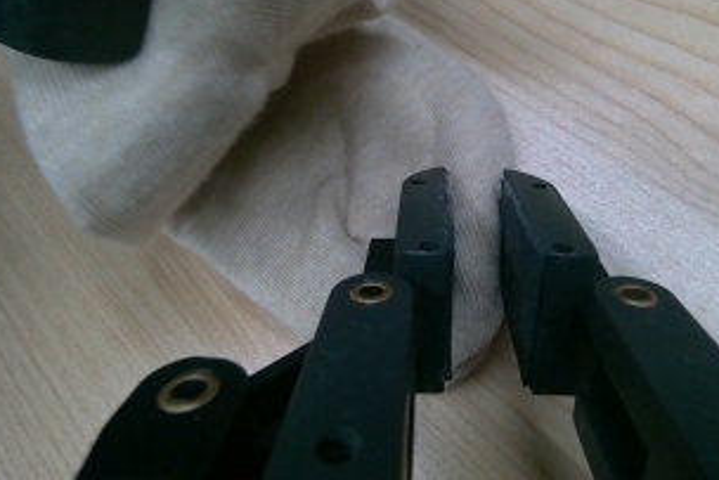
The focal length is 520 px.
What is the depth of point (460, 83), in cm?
11.8
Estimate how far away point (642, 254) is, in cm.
10.6
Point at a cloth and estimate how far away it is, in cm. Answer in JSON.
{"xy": [176, 143], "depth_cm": 7.3}
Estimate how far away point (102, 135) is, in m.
0.07
